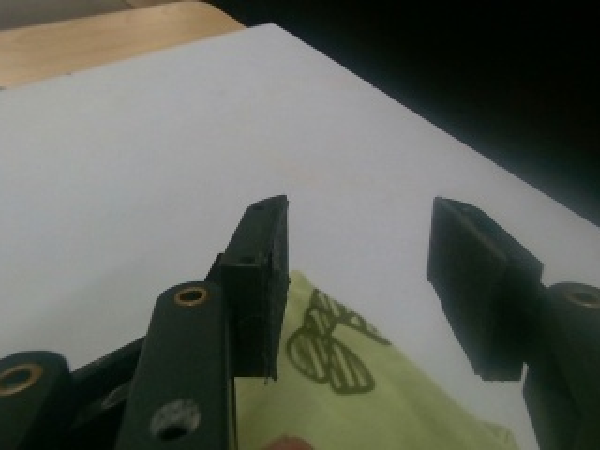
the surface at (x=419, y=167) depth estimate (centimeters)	29
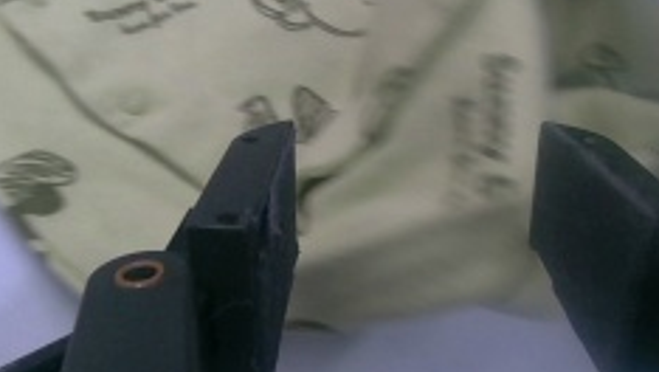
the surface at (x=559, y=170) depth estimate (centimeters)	9
